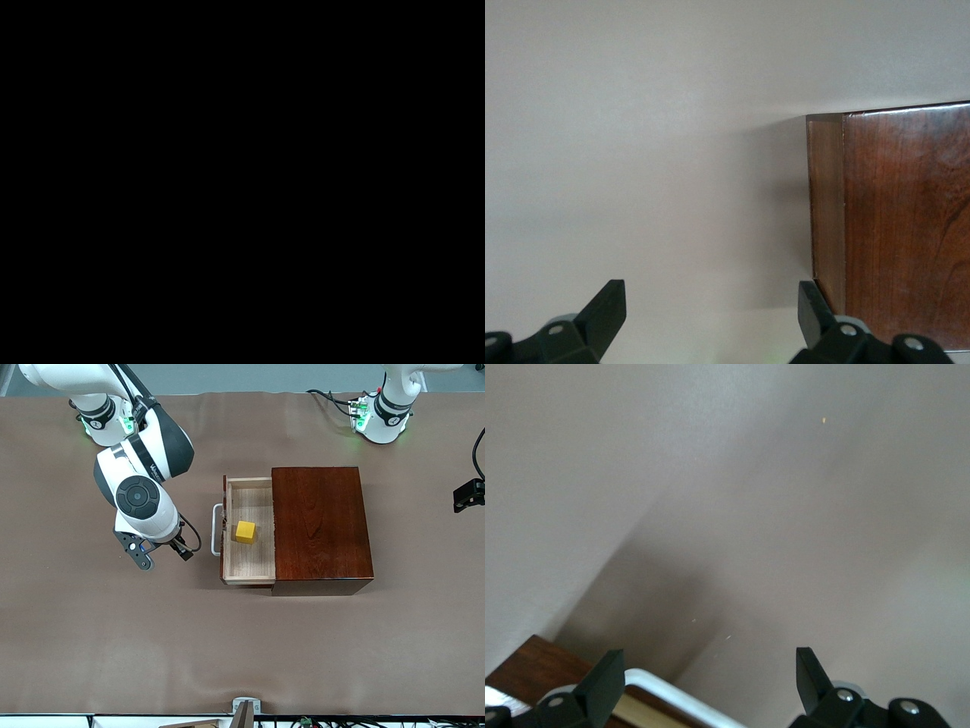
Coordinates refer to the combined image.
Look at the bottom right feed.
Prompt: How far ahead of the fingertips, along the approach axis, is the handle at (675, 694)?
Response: About 3.3 in along the axis.

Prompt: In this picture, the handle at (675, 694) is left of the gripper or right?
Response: Left, no doubt.

